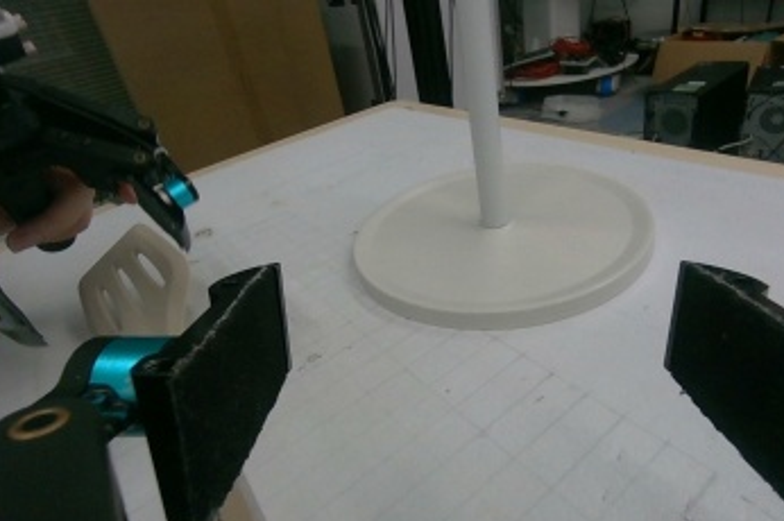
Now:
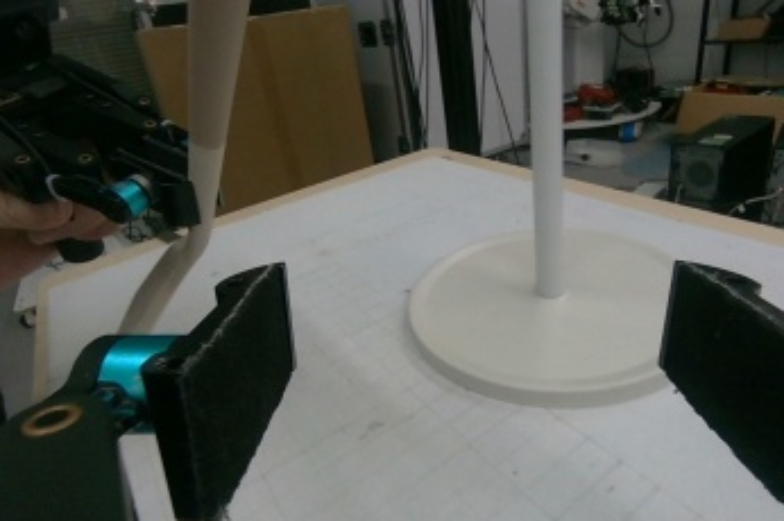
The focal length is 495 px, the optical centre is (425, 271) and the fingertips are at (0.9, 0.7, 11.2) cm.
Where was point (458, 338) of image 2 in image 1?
[400, 271]
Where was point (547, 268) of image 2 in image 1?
[490, 200]
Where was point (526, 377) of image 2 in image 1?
[466, 302]
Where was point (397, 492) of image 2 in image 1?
[330, 416]
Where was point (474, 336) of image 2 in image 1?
[417, 268]
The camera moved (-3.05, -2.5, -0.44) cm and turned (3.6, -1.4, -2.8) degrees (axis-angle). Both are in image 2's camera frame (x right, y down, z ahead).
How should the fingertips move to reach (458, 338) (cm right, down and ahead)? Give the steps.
Match in image 1: (400, 271)
Lens distortion: small
Corrected for the turn = (400, 271) rotated by (-3.6, 1.4, 2.8) degrees = (411, 301)
Shift in x = 411 − 458 = -47 px
Pixels from centre = 411 − 425 = -14 px
Depth = (focal length × move right − pixels from centre × move ahead) ÷ shift = (495 × (-3.05) − (-14) × (-0.44)) ÷ (-47) = (-1509.75 − 6.16) ÷ (-47) = -1515.91 ÷ (-47) = 32.3 cm
Right of the camera = (x − centre x) × depth ÷ focal length = (458 − 425) × 32.3 ÷ 495 = 2.2 cm
Down from the camera = (y − centre y) × depth ÷ focal length = (338 − 271) × 32.3 ÷ 495 = 4.4 cm
From the fingertips = (right, down, depth) − fingertips = (2.2, 4.4, 32.3) − (0.9, 0.7, 11.2) = (1.3, 3.7, 21.1) cm
Between the fingers? no
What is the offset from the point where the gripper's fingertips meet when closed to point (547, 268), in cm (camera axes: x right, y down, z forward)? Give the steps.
Match in image 1: (490, 200)
Lens distortion: small
Corrected for the turn = (490, 200) rotated by (-3.6, 1.4, 2.8) degrees = (504, 235)
Shift in x = 504 − 547 = -43 px
Pixels from centre = 504 − 425 = 79 px
Depth = (focal length × move right − pixels from centre × move ahead) ÷ shift = (495 × (-3.05) − 79 × (-0.44)) ÷ (-43) = (-1509.75 − (-34.76)) ÷ (-43) = -1474.99 ÷ (-43) = 34.3 cm
Right of the camera = (x − centre x) × depth ÷ focal length = (547 − 425) × 34.3 ÷ 495 = 8.5 cm
Down from the camera = (y − centre y) × depth ÷ focal length = (268 − 271) × 34.3 ÷ 495 = -0.2 cm
From the fingertips = (right, down, depth) − fingertips = (8.5, -0.2, 34.3) − (0.9, 0.7, 11.2) = (7.6, -0.9, 23.1) cm
Between the fingers? no
